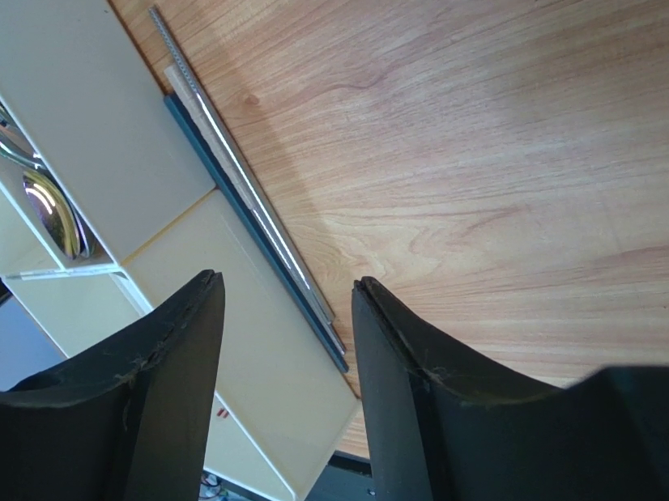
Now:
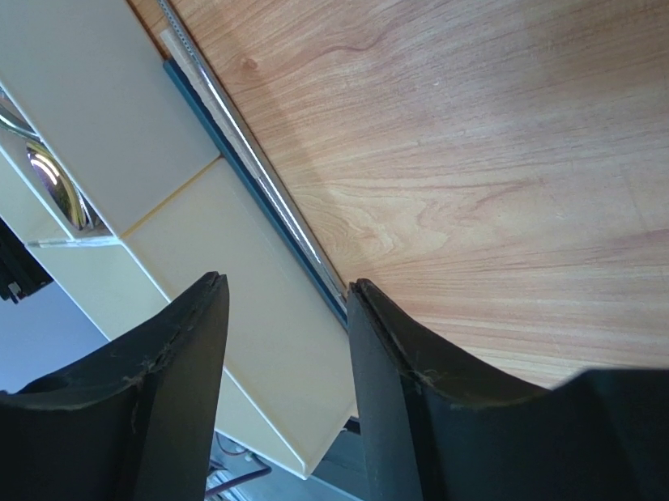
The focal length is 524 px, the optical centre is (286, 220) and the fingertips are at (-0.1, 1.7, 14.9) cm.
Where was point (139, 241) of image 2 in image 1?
[138, 268]
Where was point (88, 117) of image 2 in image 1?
[92, 147]
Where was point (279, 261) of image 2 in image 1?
[270, 289]
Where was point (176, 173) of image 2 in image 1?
[174, 203]
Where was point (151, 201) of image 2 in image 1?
[150, 229]
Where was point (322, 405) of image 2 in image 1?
[310, 437]
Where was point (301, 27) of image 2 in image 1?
[306, 67]
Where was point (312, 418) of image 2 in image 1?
[299, 450]
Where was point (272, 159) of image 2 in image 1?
[268, 190]
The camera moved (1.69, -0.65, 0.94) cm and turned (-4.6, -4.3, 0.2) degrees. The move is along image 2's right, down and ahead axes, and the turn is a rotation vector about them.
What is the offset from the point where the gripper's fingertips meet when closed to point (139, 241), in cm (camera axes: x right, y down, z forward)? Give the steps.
In image 1: (138, 268)
Lens distortion: small
With the camera's turn undone = (138, 268) rotated by (4.6, 4.3, -0.2) degrees = (180, 226)
Parallax in x = 180 - 139 = 41 px
Pixels from centre = 180 - 286 = -106 px
Depth = (focal length * move right - pixels from centre * move ahead) / parallax = (524 * 1.69 - (-106) * 0.94) / 41 = (885.56 - (-99.64)) / 41 = 985.2 / 41 = 24.0 cm
Right of the camera = (x - centre x) * depth / focal length = (139 - 286) * 24.0 / 524 = -6.7 cm
Down from the camera = (y - centre y) * depth / focal length = (241 - 220) * 24.0 / 524 = 1.0 cm
Offset = (right, down, depth) - fingertips = (-6.7, 1.0, 24.0) - (-0.1, 1.7, 14.9) = (-6.6, -0.7, 9.1) cm
Is that point where the fingertips would close? no
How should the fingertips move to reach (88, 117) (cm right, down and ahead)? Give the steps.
In image 1: (92, 147)
Lens distortion: small
With the camera's turn undone = (92, 147) rotated by (4.6, 4.3, -0.2) degrees = (133, 106)
Parallax in x = 133 - 88 = 45 px
Pixels from centre = 133 - 286 = -153 px
Depth = (focal length * move right - pixels from centre * move ahead) / parallax = (524 * 1.69 - (-153) * 0.94) / 45 = (885.56 - (-143.82)) / 45 = 1029.38 / 45 = 22.9 cm
Right of the camera = (x - centre x) * depth / focal length = (88 - 286) * 22.9 / 524 = -8.7 cm
Down from the camera = (y - centre y) * depth / focal length = (117 - 220) * 22.9 / 524 = -4.5 cm
Offset = (right, down, depth) - fingertips = (-8.7, -4.5, 22.9) - (-0.1, 1.7, 14.9) = (-8.6, -6.2, 8.0) cm
Is that point where the fingertips would close? no
